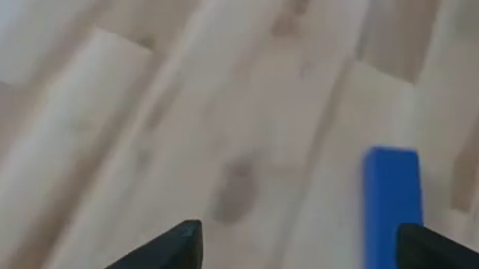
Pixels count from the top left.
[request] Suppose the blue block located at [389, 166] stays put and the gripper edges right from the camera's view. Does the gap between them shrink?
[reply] yes
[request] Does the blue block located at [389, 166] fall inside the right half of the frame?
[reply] yes
